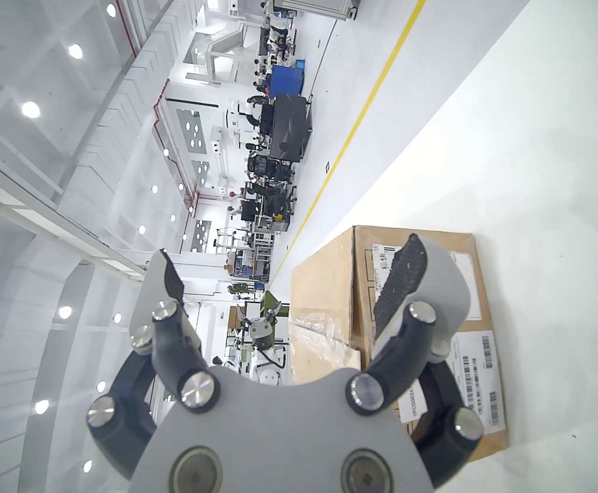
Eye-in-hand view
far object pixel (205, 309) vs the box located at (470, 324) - pixel (205, 309)
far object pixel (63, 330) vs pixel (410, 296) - pixel (63, 330)
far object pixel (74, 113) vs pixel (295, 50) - pixel (295, 50)
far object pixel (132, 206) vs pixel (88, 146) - pixel (132, 206)
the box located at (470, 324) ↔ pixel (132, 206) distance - 599 centimetres
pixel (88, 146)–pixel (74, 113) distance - 53 centimetres
